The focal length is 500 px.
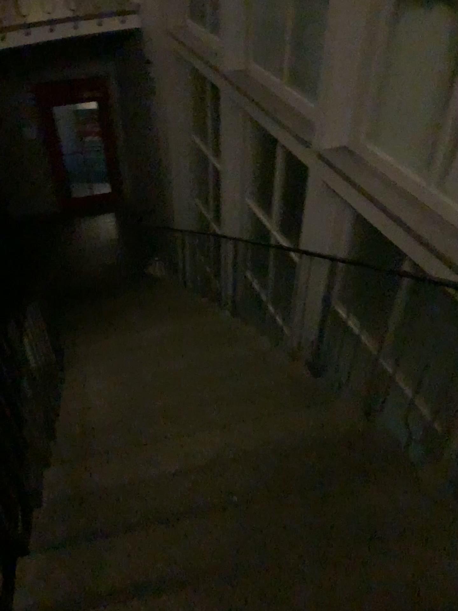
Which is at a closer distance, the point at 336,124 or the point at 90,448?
the point at 90,448

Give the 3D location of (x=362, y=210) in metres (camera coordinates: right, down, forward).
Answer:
(0.72, -0.47, 2.69)

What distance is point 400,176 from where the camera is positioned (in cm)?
264

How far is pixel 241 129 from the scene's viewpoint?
4.57 m

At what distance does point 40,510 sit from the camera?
2.06 m

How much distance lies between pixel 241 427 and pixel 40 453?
1.00 metres

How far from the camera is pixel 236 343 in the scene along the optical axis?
4125 millimetres

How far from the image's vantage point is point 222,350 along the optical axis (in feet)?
13.0

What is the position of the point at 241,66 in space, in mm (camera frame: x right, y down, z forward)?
(107, -1926, 4191)

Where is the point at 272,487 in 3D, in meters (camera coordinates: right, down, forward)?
(0.18, 0.77, 2.06)

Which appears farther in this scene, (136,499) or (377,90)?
(377,90)

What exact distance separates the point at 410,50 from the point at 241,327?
8.87 ft

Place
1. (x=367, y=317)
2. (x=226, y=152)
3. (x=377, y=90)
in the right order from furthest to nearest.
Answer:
(x=226, y=152), (x=367, y=317), (x=377, y=90)

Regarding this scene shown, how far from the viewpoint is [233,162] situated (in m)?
4.80

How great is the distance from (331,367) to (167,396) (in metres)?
1.03

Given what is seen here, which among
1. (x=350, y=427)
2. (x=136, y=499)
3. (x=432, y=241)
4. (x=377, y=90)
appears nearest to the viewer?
(x=136, y=499)

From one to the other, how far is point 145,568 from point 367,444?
1.18 meters

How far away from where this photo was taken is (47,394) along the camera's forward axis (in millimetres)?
2416

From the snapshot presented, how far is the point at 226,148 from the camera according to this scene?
190 inches

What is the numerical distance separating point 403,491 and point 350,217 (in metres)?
1.95

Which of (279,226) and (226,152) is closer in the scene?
(279,226)

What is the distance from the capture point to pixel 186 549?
69.1 inches

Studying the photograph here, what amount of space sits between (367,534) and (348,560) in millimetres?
194
